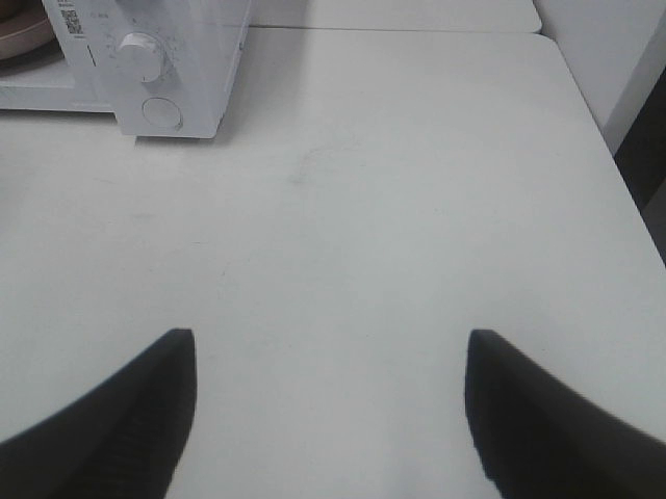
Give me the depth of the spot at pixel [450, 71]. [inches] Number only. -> 25.0
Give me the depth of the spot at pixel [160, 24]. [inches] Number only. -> 16.8
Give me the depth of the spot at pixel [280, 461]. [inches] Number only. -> 13.1
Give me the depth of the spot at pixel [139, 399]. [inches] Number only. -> 3.4
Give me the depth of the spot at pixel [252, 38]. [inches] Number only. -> 26.5
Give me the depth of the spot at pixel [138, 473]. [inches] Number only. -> 3.4
